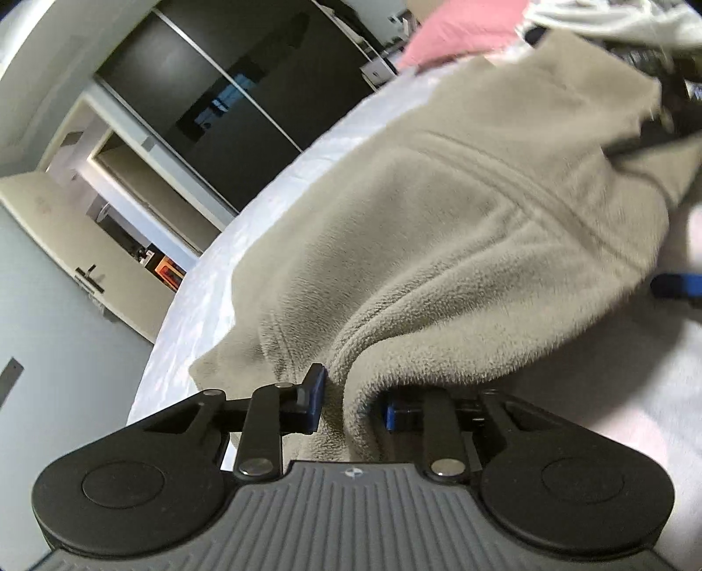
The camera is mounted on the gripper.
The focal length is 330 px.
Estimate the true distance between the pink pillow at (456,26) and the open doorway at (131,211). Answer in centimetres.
Best guess: 368.7 cm.
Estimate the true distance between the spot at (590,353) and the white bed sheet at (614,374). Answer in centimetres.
Best guess: 2.2 cm.
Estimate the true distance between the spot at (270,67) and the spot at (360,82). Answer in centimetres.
Best guess: 70.5 cm.
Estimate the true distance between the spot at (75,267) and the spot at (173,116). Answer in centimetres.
Best guess: 130.6 cm.
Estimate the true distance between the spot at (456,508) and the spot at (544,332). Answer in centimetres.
Best guess: 7.6 cm.
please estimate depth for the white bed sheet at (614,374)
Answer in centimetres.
Its depth is about 14.5 cm.
